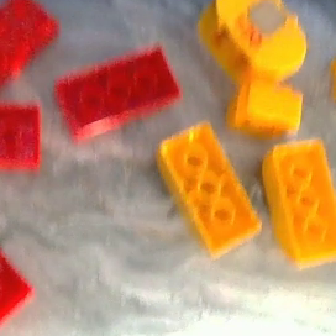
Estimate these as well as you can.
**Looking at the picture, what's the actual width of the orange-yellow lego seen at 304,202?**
3.7 centimeters

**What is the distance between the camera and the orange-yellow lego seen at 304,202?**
27.3 centimeters

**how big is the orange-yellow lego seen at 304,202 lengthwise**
6.8 centimeters

